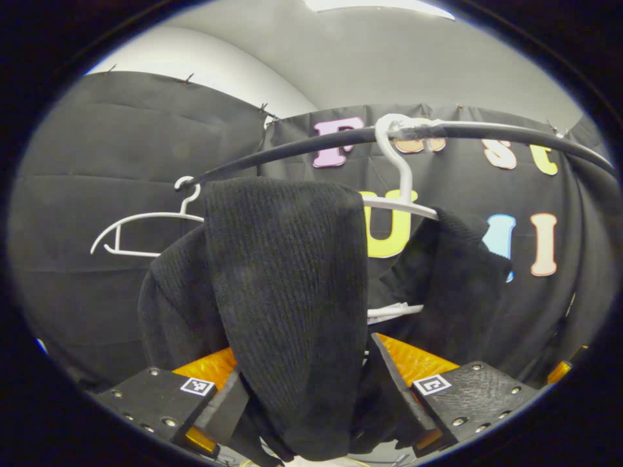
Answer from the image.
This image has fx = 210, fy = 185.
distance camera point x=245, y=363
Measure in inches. ~3.5 inches
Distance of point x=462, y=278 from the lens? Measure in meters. ~0.135 meters
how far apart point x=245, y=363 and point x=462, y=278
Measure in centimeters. ~17.2 centimeters
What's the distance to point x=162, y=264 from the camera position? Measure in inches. ~4.7 inches
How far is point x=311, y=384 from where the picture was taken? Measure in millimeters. ~106 millimeters
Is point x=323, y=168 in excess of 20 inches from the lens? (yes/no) yes
